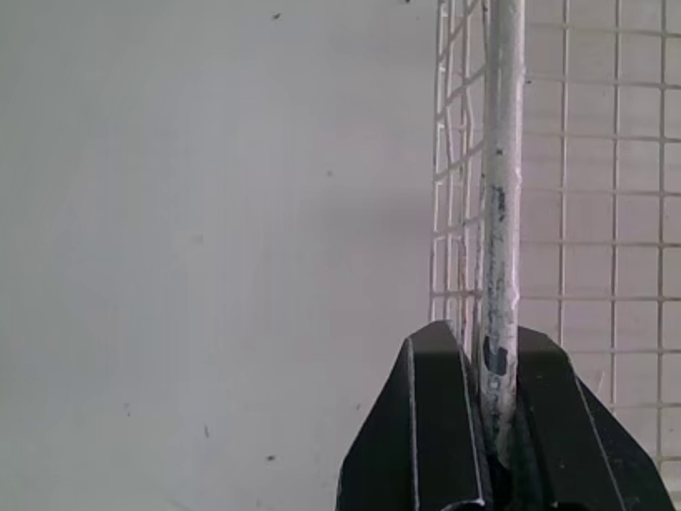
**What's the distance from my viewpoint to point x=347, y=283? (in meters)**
0.177 m

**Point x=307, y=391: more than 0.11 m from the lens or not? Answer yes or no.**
yes

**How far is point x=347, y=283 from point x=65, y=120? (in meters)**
0.085 m

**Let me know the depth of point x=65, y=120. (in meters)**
0.183 m

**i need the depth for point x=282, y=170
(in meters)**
0.180 m

